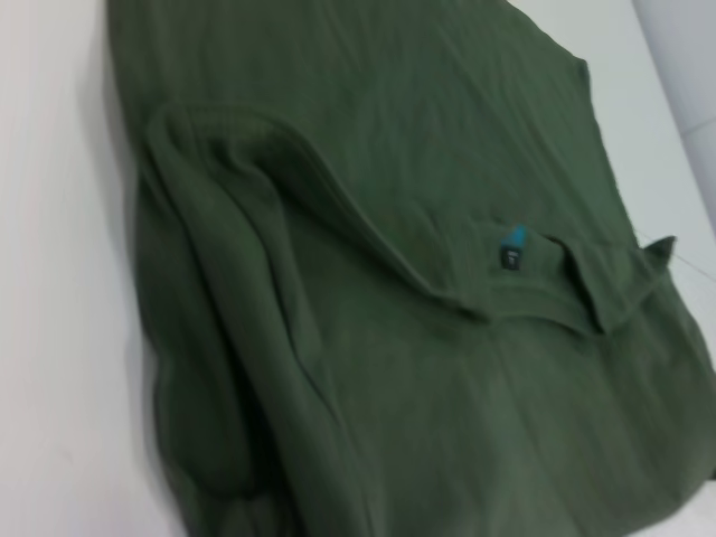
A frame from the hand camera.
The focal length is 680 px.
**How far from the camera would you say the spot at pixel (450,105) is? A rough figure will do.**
roughly 43 cm

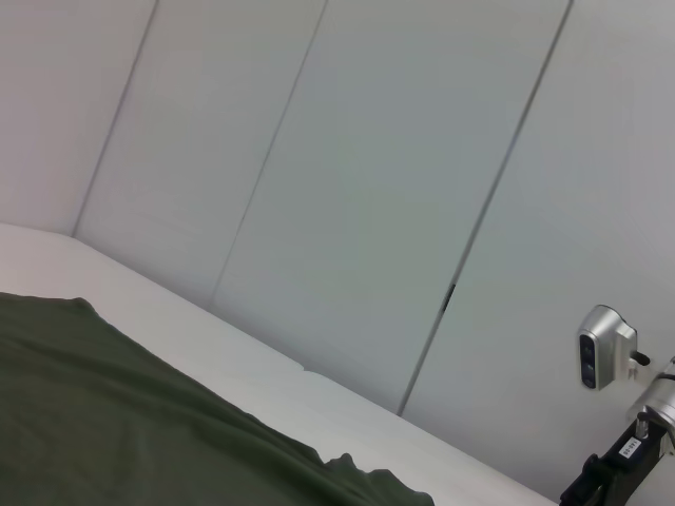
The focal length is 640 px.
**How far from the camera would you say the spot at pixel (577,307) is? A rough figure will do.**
roughly 84 cm

